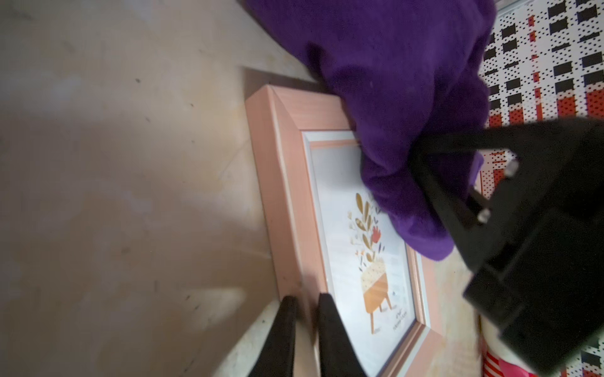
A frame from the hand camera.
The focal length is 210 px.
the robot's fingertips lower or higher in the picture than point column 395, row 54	lower
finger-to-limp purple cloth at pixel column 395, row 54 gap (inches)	4.4
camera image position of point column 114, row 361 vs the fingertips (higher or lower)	lower
